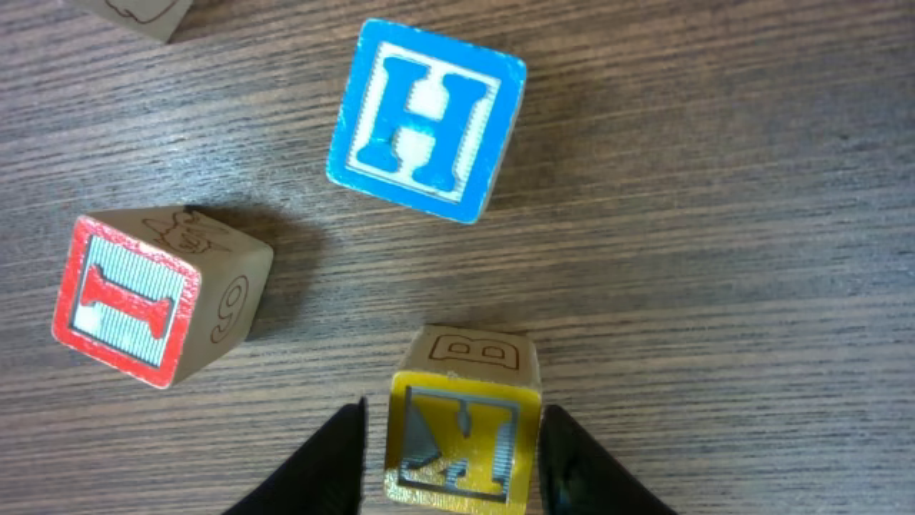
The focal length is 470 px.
Q1. From the camera's view, which side of the red-faced cube at (166, 271) should you push, right or left, to slide it away from the blue cube at (433, 95)?
A1. right

Q2. From the viewpoint of someone facing the lens, which side is the red-faced cube at (166, 271) on when compared to the yellow-faced cube at (465, 388), right or left?
A2. right

